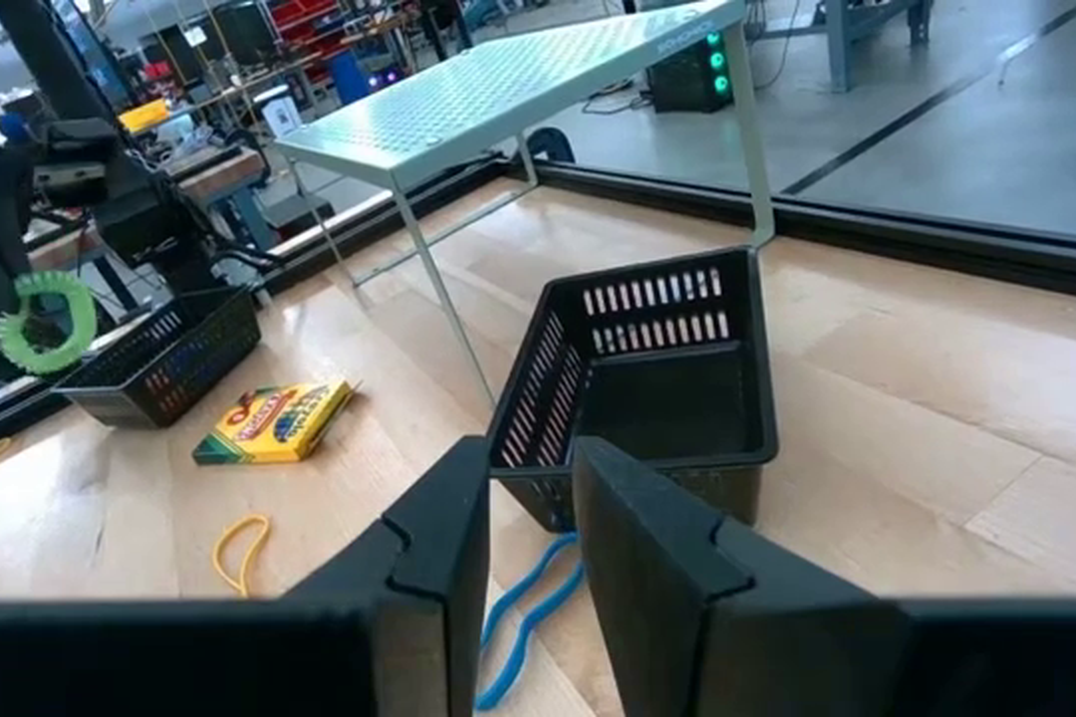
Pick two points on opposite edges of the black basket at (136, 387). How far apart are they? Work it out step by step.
Real size ≈ 16.3 cm
Edges: (95, 417), (252, 301)
Size in pixels = √((252 − 95)² + (417 − 301)²) = 195 px
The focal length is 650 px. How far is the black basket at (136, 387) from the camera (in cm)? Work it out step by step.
Distance = focal length × real size ÷ size in pixels = 650 × 16.3 ÷ 195 = 54.3 cm
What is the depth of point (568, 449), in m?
0.329
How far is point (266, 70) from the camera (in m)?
3.582
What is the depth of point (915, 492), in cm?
24.2
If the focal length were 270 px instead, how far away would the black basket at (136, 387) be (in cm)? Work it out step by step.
Distance = focal length × real size ÷ size in pixels = 270 × 16.3 ÷ 195 = 22.6 cm
